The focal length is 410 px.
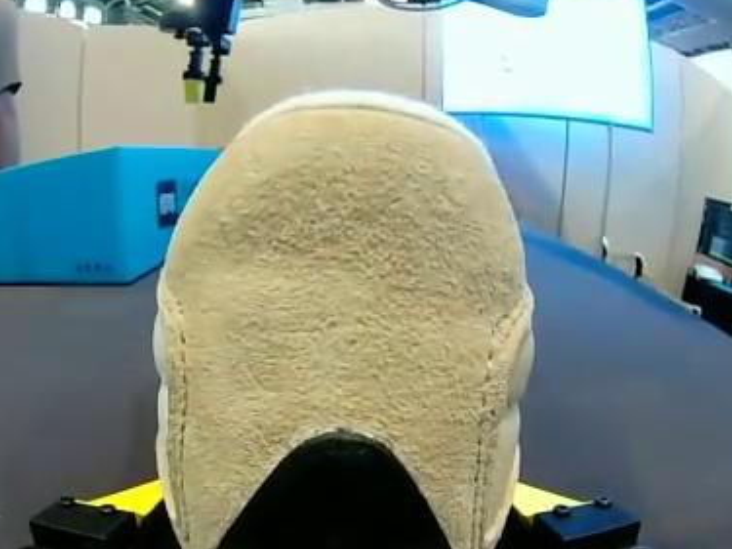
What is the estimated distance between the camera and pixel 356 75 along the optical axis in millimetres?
2214

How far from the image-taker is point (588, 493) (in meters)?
0.135

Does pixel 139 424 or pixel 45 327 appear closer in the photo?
pixel 139 424

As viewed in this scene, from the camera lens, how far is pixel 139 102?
7.134 feet

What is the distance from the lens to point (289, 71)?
7.494ft

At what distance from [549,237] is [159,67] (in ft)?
8.298

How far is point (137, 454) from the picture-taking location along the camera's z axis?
0.143 meters

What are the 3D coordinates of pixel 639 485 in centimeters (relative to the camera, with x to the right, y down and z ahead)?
(12.4, 8.7, 13.6)

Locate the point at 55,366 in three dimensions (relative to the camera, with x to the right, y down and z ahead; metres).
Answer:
(-0.196, 0.052, 0.203)

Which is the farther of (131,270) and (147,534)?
(131,270)

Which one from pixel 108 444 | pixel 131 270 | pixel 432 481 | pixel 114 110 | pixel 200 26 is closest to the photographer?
pixel 432 481

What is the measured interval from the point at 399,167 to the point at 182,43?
9.576 feet

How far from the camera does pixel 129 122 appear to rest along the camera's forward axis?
2.171 meters

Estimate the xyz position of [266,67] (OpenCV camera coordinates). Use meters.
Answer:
(-0.592, -1.312, 2.309)

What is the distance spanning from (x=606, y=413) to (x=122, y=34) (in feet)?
9.522

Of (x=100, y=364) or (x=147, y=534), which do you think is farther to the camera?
(x=100, y=364)

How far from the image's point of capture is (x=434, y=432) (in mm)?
55

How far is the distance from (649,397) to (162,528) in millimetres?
265

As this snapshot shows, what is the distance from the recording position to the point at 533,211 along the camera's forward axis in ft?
6.976

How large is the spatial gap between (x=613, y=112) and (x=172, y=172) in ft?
5.567

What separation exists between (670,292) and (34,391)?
2777mm

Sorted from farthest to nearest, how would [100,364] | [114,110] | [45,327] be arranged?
[114,110] → [45,327] → [100,364]

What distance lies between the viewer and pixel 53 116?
5.733 feet
